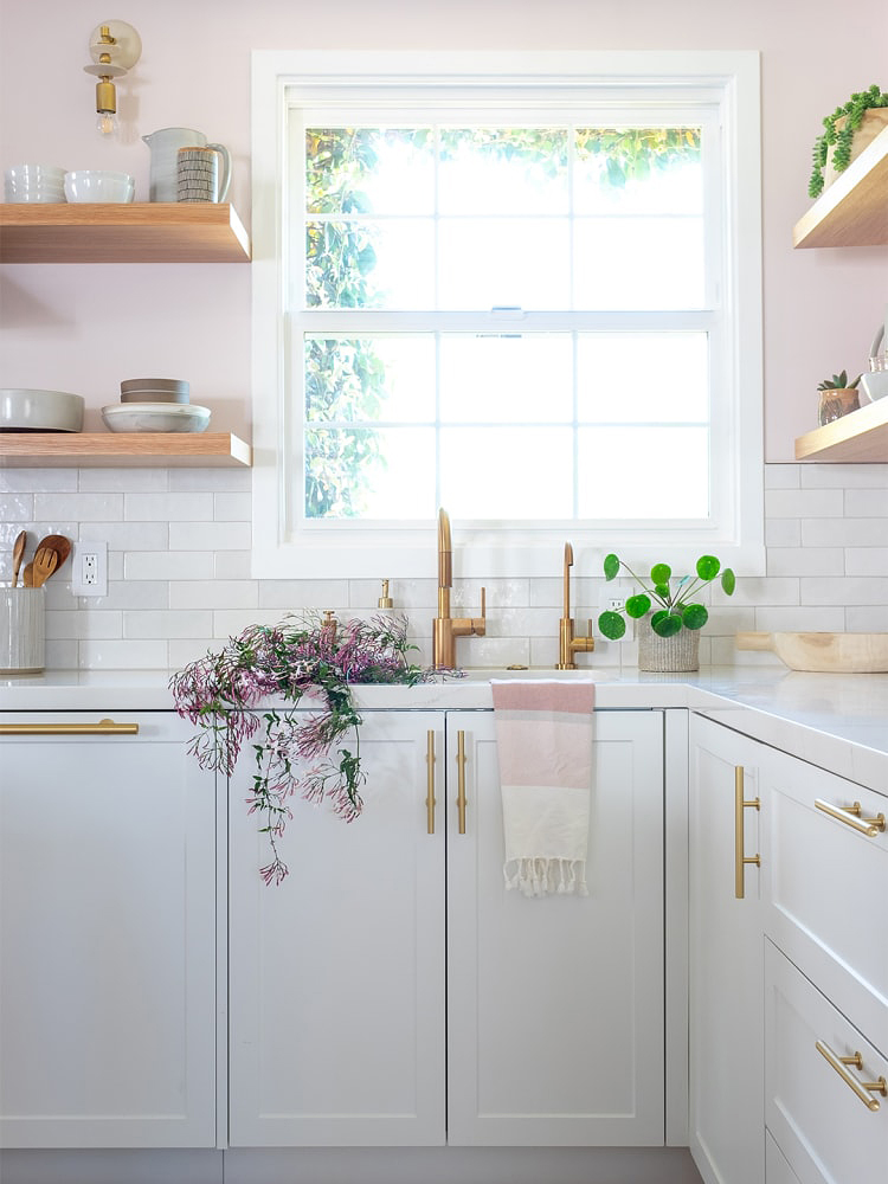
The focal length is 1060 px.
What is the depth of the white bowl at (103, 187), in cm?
261.1
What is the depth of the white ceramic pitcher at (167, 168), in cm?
272.3
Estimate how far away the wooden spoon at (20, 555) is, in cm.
279.3
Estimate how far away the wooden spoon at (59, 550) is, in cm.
282.2
